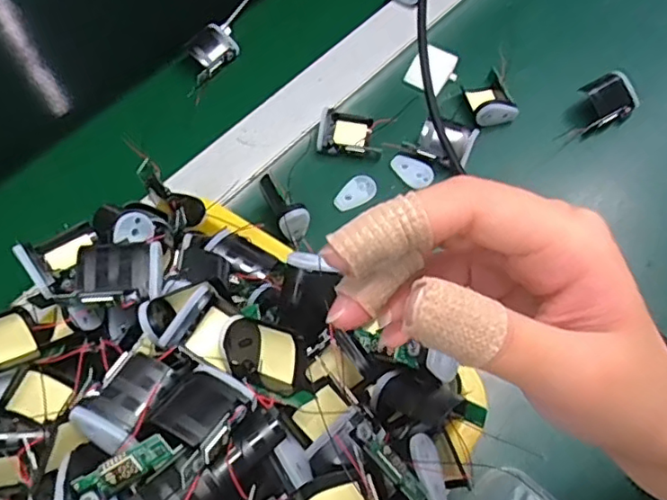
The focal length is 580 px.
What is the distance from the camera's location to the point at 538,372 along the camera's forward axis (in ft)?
0.506

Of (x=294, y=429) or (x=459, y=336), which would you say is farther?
(x=294, y=429)

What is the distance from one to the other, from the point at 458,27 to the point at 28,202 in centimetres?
40.1

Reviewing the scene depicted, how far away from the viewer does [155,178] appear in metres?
0.378

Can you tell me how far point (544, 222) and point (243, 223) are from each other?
0.878 feet

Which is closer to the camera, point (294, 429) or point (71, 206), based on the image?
point (294, 429)

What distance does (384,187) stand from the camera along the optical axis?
1.483 ft

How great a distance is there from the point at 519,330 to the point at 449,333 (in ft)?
0.066

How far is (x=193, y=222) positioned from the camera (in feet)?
1.312

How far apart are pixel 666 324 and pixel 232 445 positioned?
1.040ft

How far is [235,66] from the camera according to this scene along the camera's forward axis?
21.53 inches

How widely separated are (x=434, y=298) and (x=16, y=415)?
0.882 feet

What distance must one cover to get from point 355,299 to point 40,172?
415mm

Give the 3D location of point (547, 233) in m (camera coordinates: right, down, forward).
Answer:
(0.058, -0.005, 0.159)

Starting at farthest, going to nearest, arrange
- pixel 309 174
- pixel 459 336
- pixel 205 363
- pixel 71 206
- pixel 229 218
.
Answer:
pixel 71 206 → pixel 309 174 → pixel 229 218 → pixel 205 363 → pixel 459 336

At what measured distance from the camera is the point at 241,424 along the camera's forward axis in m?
0.267

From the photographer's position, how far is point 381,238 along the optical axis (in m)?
0.157

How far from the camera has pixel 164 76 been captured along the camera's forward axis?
510 millimetres

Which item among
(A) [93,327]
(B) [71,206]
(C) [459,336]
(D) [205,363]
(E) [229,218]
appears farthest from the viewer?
(B) [71,206]

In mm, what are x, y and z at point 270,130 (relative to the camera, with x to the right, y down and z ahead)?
(-52, -97, 476)

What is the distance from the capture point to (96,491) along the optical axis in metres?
0.243

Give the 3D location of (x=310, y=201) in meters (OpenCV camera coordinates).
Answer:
(-0.018, -0.037, 0.446)

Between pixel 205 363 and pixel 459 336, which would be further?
pixel 205 363
